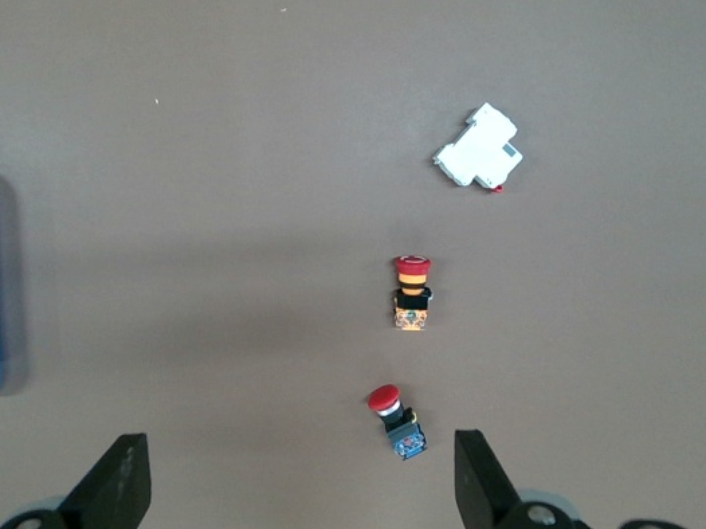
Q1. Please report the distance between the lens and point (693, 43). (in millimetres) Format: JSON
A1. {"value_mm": 540}

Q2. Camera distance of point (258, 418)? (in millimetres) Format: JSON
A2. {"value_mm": 612}

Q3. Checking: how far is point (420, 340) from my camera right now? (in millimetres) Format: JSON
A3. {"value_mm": 596}

